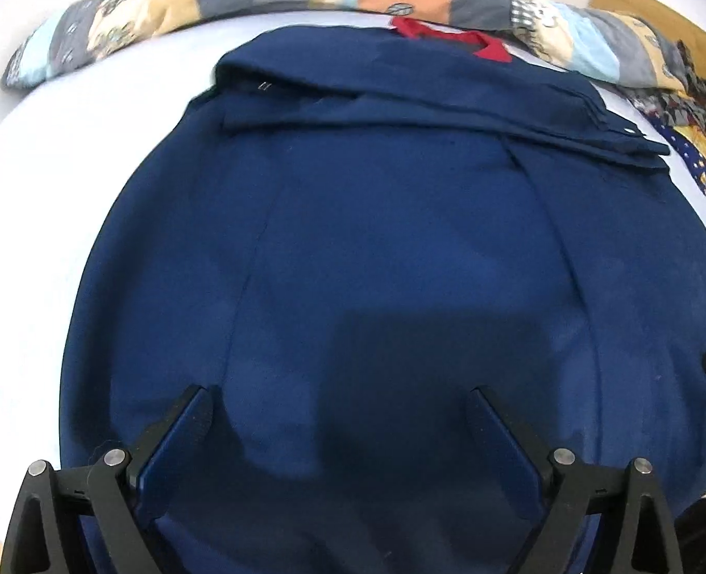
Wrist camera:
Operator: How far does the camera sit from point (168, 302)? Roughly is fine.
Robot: 12 centimeters
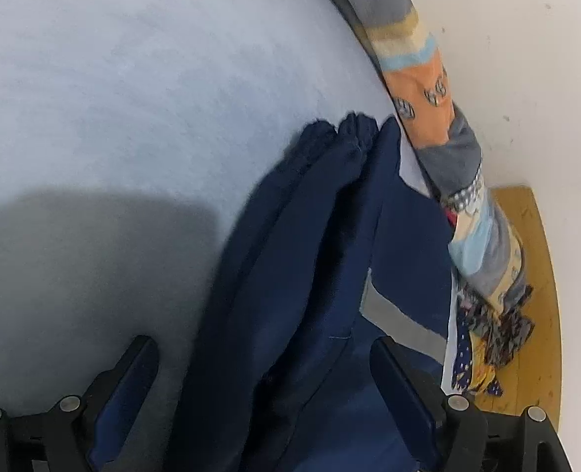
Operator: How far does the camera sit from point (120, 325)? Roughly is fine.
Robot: 9 centimeters
